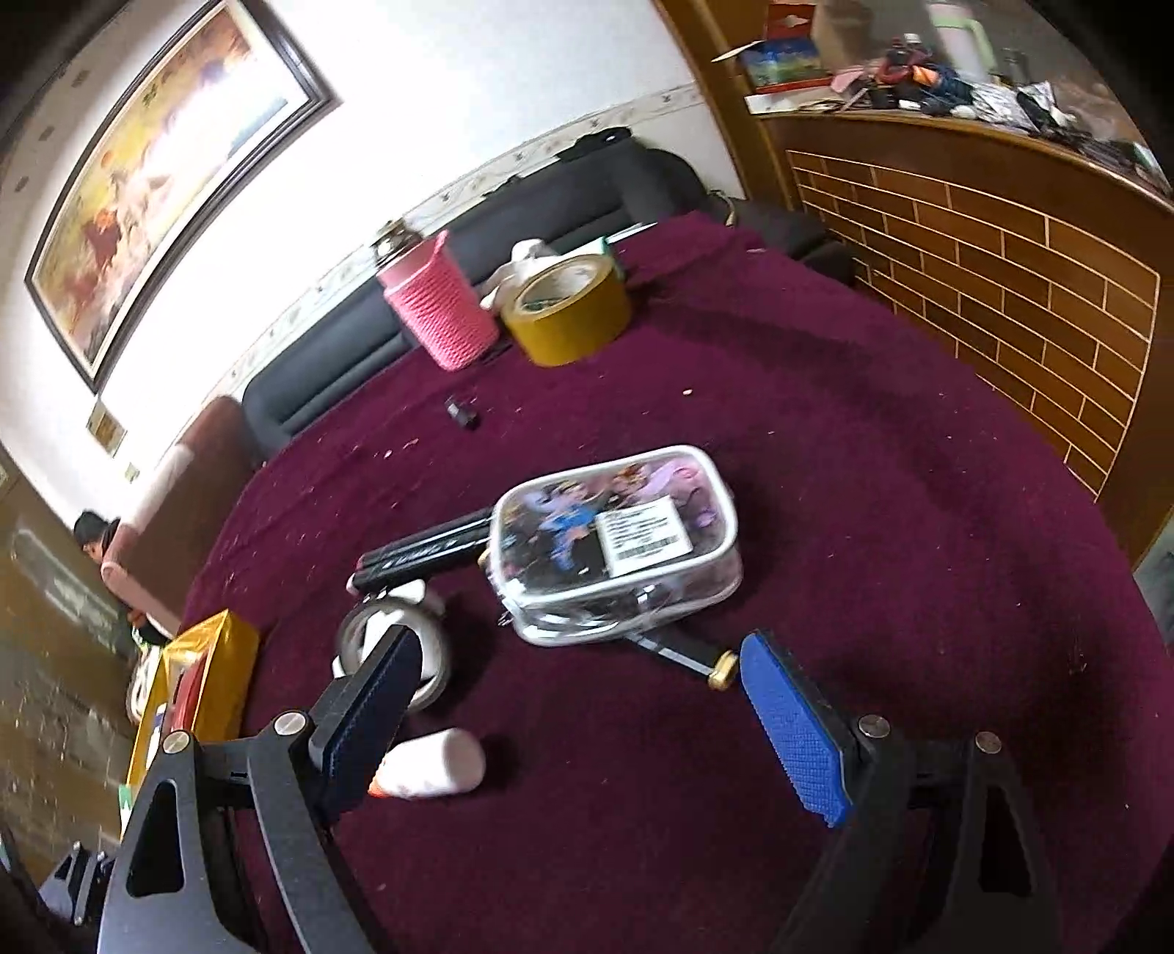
- Where would the bottle be in the camera's coordinate system (x right, y up, z backward)? Give x, y, z in inches.
= (-2.3, -4.1, -6.0)
- Give me the signed offset of the pouch from the camera along each of the axes x right, y up, z backward, in inches.
= (0.5, -0.5, -6.7)
